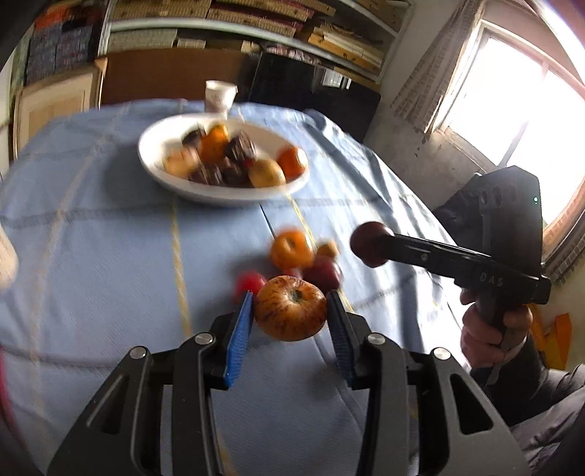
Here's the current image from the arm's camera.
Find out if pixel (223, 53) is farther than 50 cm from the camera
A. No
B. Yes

B. Yes

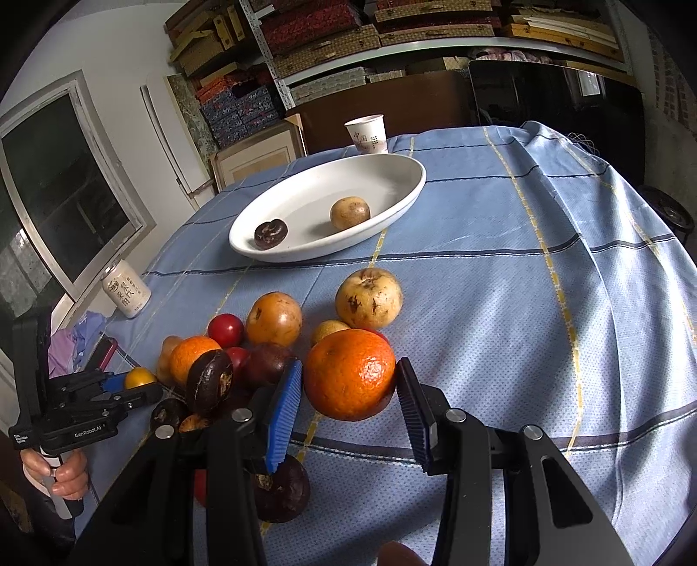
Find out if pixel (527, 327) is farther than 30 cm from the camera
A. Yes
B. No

B. No

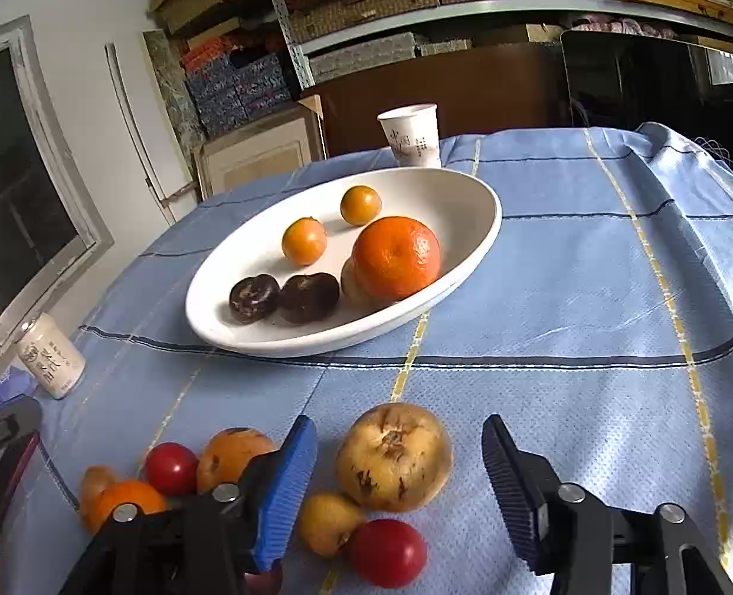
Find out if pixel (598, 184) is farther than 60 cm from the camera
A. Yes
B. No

B. No

